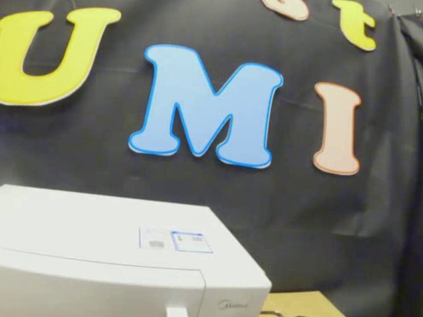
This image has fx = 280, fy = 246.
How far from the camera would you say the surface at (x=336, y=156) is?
Approx. 730mm.
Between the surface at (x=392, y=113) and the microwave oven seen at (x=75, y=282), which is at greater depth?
The surface at (x=392, y=113).
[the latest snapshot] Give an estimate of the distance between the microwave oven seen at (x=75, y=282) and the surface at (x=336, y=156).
Approx. 732mm.
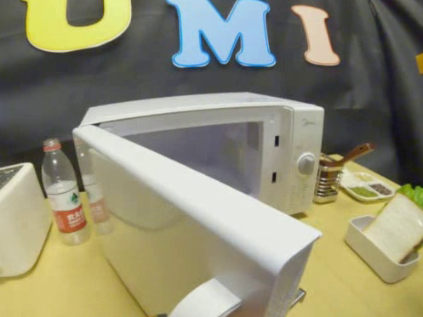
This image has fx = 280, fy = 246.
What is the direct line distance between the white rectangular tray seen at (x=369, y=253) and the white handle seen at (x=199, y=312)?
Approx. 448mm.
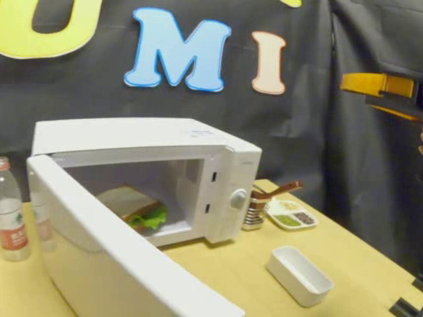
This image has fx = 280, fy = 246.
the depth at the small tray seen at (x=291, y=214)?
Approx. 842mm.
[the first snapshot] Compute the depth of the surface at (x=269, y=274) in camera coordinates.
Approx. 662mm.
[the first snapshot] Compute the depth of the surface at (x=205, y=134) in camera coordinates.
Approx. 638mm.
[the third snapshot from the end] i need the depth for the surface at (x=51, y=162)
Approx. 529mm.
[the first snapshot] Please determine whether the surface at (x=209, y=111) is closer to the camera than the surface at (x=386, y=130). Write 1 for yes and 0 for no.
1
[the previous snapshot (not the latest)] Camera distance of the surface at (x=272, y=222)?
Approx. 113mm.
